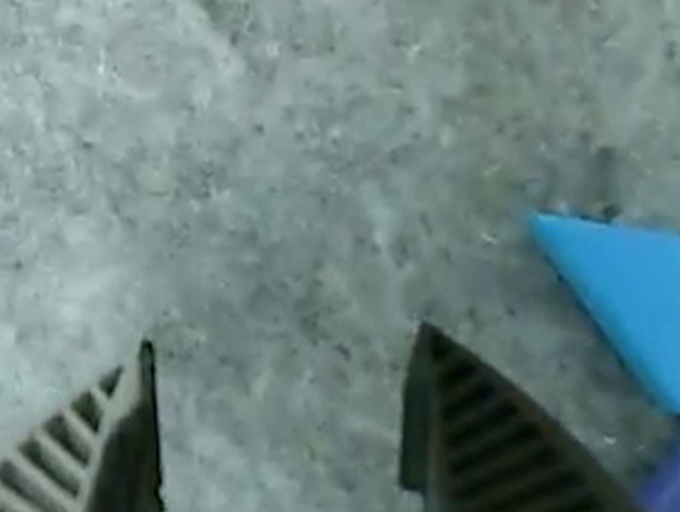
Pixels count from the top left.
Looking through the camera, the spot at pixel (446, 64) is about 7 inches away.
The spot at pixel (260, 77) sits 6 inches from the camera.
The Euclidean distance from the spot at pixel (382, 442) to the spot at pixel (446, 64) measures 2 inches.
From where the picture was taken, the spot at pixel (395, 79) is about 7 inches away.
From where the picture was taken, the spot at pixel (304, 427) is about 6 inches away.
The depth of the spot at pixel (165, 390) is 6 inches.
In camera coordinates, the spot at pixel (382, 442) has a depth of 6 inches.
